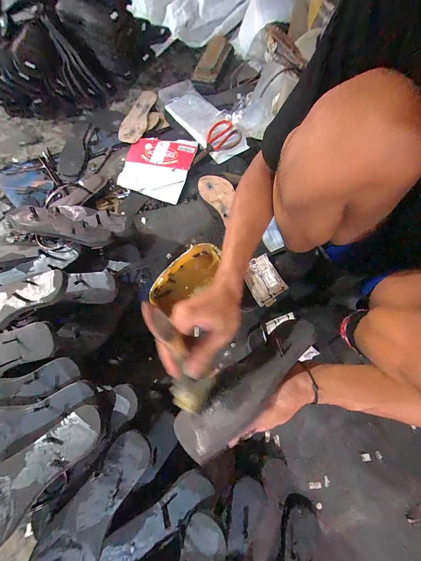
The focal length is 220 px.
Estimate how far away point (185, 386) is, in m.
0.249
